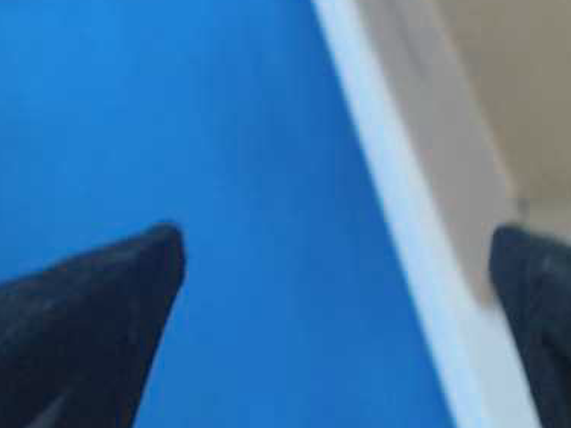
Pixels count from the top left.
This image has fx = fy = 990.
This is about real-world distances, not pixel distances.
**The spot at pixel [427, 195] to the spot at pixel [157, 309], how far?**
229 millimetres.

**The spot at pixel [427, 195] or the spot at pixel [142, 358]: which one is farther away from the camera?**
The spot at pixel [427, 195].

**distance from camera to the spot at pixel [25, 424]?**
101 millimetres.

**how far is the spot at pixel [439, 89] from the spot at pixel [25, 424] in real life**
233 millimetres.

